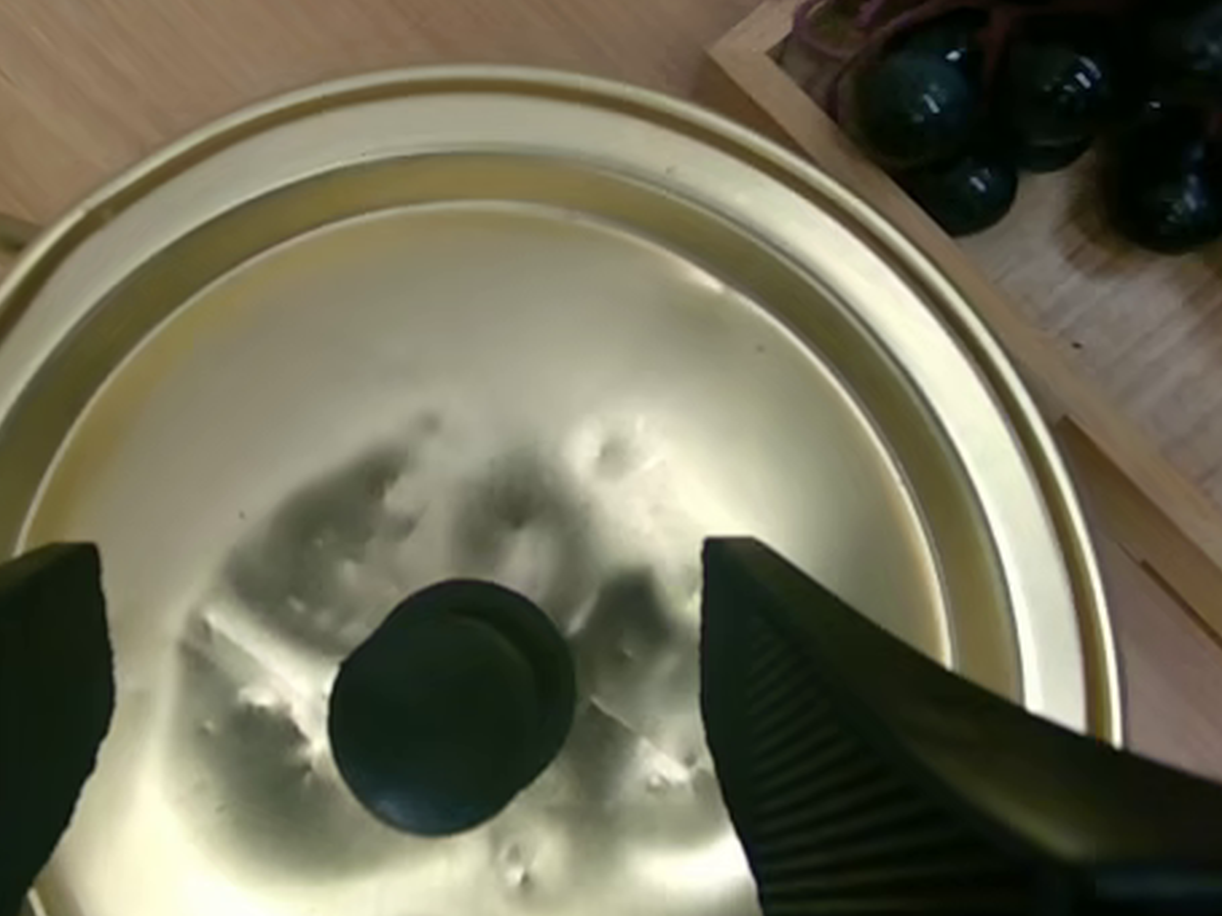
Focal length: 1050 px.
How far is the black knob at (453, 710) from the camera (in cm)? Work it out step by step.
Physical size ≈ 2.4 cm
Edges: (373, 630), (527, 784)
Apparent size = √((527 - 373)² + (784 - 630)²) = 218 px
Depth = focal length · physical size / apparent size = 1050 · 2.4 / 218 = 11.6 cm
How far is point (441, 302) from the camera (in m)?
0.15
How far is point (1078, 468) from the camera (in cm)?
20.0
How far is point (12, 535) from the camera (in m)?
0.15
